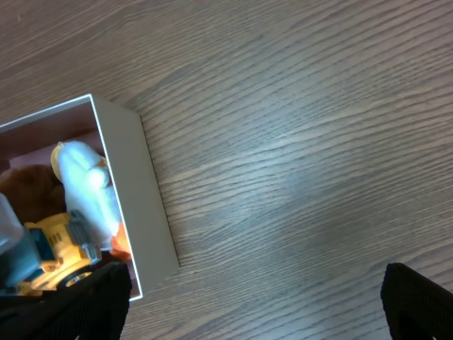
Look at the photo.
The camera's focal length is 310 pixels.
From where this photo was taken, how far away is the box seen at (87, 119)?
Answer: 335 mm
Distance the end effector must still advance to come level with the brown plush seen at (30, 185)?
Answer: 211 mm
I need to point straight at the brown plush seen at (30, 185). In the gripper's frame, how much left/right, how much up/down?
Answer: 234 mm to the left and 78 mm down
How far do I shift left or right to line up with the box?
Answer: 182 mm to the left
